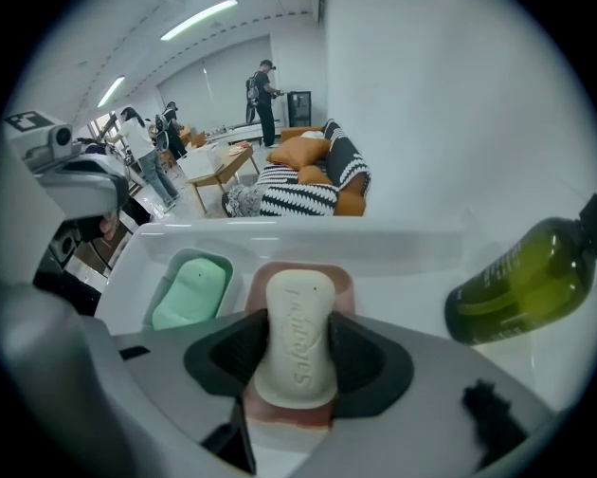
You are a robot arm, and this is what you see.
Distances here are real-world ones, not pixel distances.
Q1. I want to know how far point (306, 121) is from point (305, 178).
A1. It comes to 233.7 centimetres.

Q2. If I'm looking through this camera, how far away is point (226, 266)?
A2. Roughly 11.9 centimetres.

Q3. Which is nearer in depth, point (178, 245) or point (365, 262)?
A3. Point (365, 262) is the nearer one.

